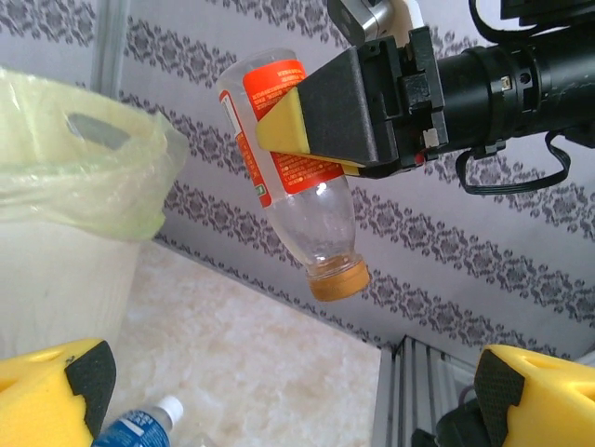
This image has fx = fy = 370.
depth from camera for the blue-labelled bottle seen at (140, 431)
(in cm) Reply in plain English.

About 33.6 centimeters.

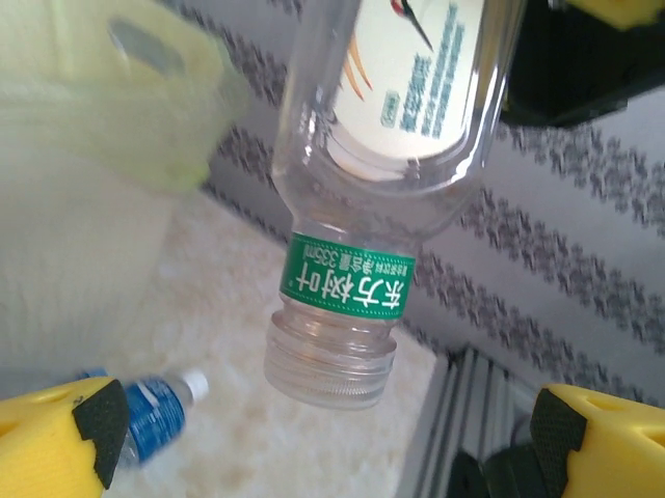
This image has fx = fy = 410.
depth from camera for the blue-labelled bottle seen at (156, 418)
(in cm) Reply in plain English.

About 33.2 centimeters.

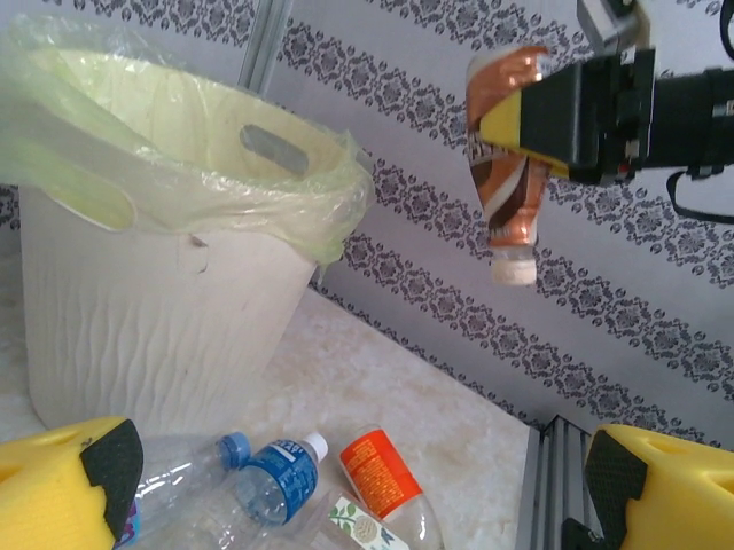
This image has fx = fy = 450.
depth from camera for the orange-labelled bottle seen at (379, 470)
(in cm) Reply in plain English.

About 43.5 centimeters.

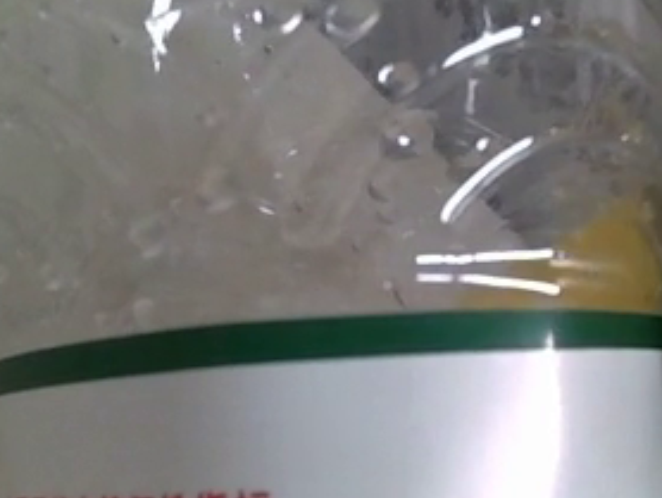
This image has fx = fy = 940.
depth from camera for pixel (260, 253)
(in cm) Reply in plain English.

About 5.8 centimeters.

